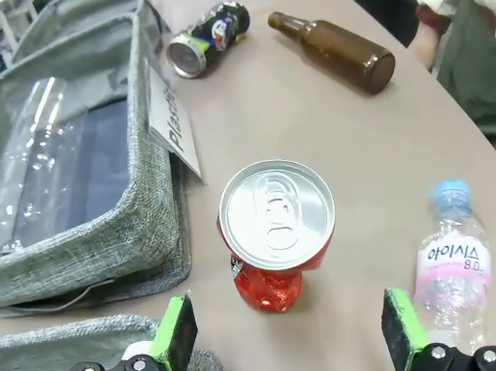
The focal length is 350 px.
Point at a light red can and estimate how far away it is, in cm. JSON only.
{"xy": [276, 218], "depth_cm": 15.3}
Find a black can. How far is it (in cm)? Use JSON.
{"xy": [198, 46], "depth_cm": 38.6}
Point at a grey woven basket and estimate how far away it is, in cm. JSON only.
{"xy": [127, 254], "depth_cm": 20.6}
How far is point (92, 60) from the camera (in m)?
0.36
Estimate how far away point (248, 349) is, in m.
0.23
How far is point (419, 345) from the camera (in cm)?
9.9
